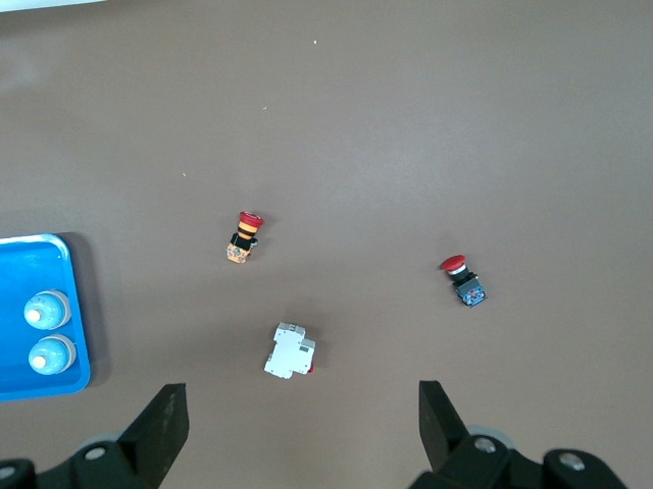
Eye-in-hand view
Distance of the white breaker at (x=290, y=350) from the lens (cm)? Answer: around 61.9 cm
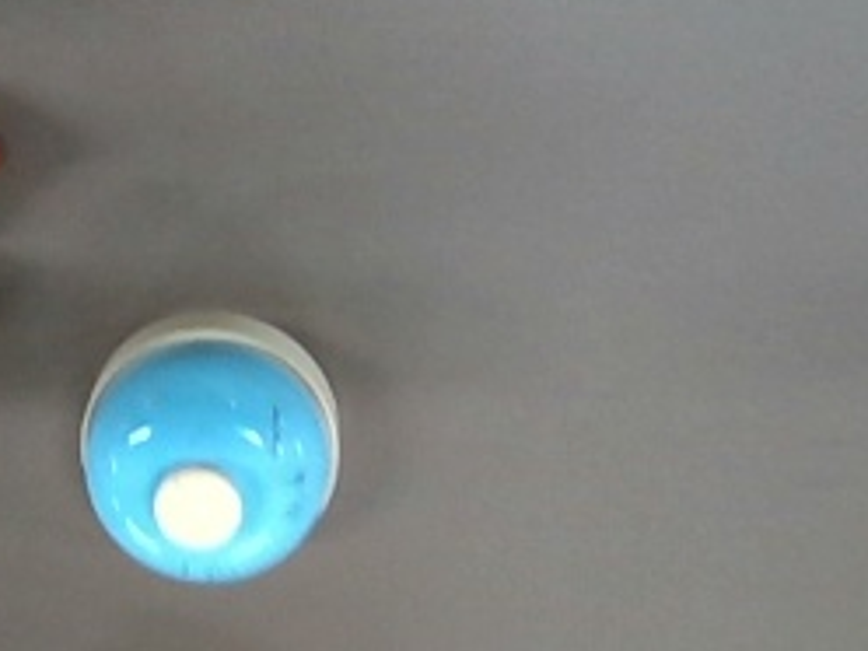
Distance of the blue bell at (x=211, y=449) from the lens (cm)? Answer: around 30.5 cm
